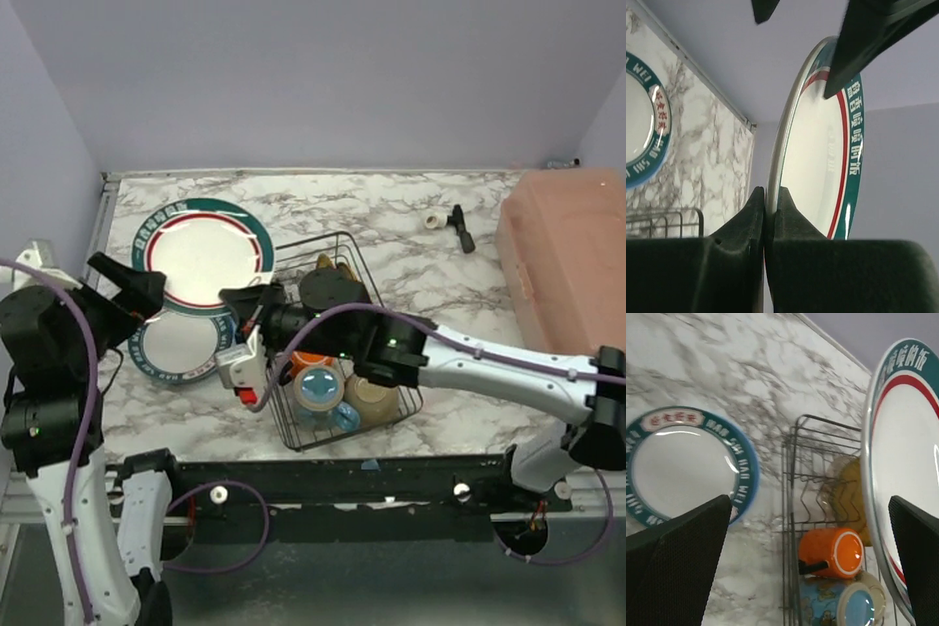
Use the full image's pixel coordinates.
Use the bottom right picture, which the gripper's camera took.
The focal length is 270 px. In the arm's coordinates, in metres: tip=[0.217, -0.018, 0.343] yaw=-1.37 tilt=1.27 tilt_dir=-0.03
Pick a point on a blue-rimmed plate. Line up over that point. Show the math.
Blue-rimmed plate: at (685, 465)
Spot straight below the gripper: (689, 534)
Gap right in the picture ≈ -0.025 m
Gap up in the picture ≈ 0.100 m
Picture right, in the arm's axes = (cos(yaw), sin(yaw)) = (cos(-1.37), sin(-1.37)) = (0.199, -0.980)
Picture up, in the arm's axes = (-sin(yaw), cos(yaw)) = (0.980, 0.199)
Move = gap right × picture right + gap up × picture up = -0.025 × (0.199, -0.980) + 0.100 × (0.980, 0.199) = (0.093, 0.044) m
New position = tip + move = (0.217, -0.018) + (0.093, 0.044) = (0.310, 0.026) m
Distance to move = √(0.093² + 0.044²) = 0.103 m
Lined up already (within 0.02 m)? 0.103 ≥ 0.02, so no
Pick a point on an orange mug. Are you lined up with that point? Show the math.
Orange mug: at (832, 552)
Spot straight below the gripper: (689, 534)
Gap right in the picture ≈ 0.196 m
Gap up in the picture ≈ -0.026 m
Picture right, in the arm's axes = (cos(yaw), sin(yaw)) = (cos(-1.37), sin(-1.37)) = (0.199, -0.980)
Picture up, in the arm's axes = (-sin(yaw), cos(yaw)) = (0.980, 0.199)
Move = gap right × picture right + gap up × picture up = 0.196 × (0.199, -0.980) + (-0.026) × (0.980, 0.199) = (0.014, -0.197) m
New position = tip + move = (0.217, -0.018) + (0.014, -0.197) = (0.231, -0.215) m
Distance to move = √(0.014² + (-0.197)²) = 0.197 m
Lined up (within 0.02 m)? 0.197 ≥ 0.02, so no
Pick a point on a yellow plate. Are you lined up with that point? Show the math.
Yellow plate: at (849, 498)
Spot straight below the gripper: (689, 534)
Gap right in the picture ≈ 0.287 m
Gap up in the picture ≈ 0.083 m
Picture right, in the arm's axes = (cos(yaw), sin(yaw)) = (cos(-1.37), sin(-1.37)) = (0.199, -0.980)
Picture up, in the arm's axes = (-sin(yaw), cos(yaw)) = (0.980, 0.199)
Move = gap right × picture right + gap up × picture up = 0.287 × (0.199, -0.980) + 0.083 × (0.980, 0.199) = (0.138, -0.265) m
New position = tip + move = (0.217, -0.018) + (0.138, -0.265) = (0.355, -0.283) m
Distance to move = √(0.138² + (-0.265)²) = 0.299 m
Lined up (within 0.02 m)? 0.299 ≥ 0.02, so no
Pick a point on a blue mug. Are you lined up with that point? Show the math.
Blue mug: at (846, 602)
Spot straight below the gripper: (689, 534)
Gap right in the picture ≈ 0.197 m
Gap up in the picture ≈ -0.094 m
Picture right, in the arm's axes = (cos(yaw), sin(yaw)) = (cos(-1.37), sin(-1.37)) = (0.199, -0.980)
Picture up, in the arm's axes = (-sin(yaw), cos(yaw)) = (0.980, 0.199)
Move = gap right × picture right + gap up × picture up = 0.197 × (0.199, -0.980) + (-0.094) × (0.980, 0.199) = (-0.053, -0.212) m
New position = tip + move = (0.217, -0.018) + (-0.053, -0.212) = (0.164, -0.230) m
Distance to move = √((-0.053)² + (-0.212)²) = 0.219 m
Lined up (within 0.02 m)? 0.219 ≥ 0.02, so no
